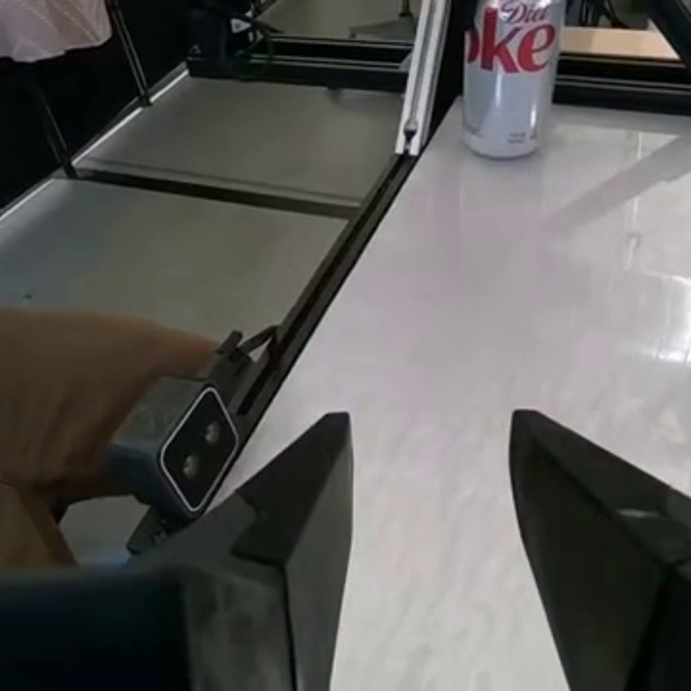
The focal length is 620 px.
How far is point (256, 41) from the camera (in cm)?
63.4
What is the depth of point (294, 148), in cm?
208.7
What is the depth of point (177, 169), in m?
2.050
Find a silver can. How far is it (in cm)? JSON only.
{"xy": [515, 31], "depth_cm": 40.2}
